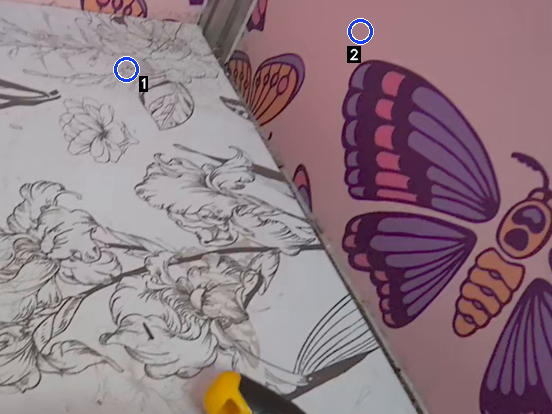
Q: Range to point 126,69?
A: Approximately 43.7 cm
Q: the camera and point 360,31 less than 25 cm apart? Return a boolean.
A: False
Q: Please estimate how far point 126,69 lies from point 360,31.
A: Approximately 17.5 cm
